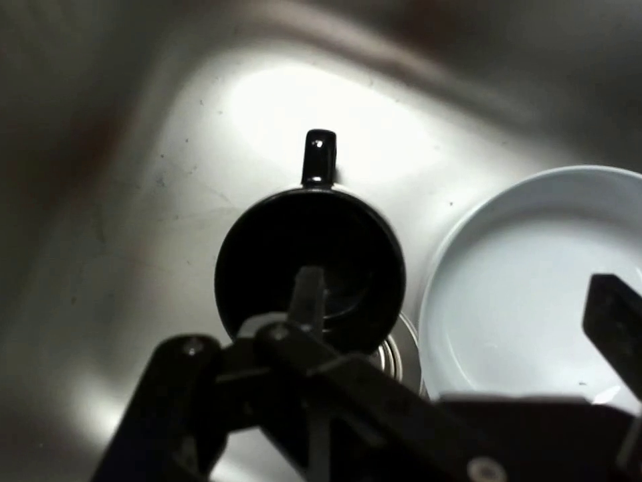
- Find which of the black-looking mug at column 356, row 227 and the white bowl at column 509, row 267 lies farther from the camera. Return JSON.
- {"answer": "white bowl"}
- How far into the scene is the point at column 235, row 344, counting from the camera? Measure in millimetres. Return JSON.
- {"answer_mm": 121}
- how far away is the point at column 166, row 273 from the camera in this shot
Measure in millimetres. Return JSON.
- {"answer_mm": 325}
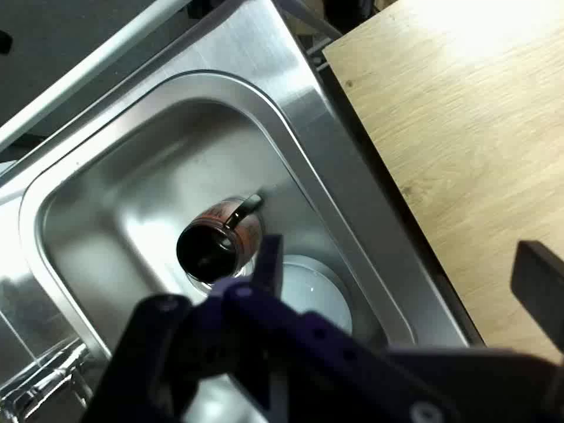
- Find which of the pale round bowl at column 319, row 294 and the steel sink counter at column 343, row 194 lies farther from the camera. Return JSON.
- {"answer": "pale round bowl"}
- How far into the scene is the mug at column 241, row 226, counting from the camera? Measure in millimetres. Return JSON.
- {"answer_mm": 575}
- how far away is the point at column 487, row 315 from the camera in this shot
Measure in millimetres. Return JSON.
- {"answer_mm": 443}
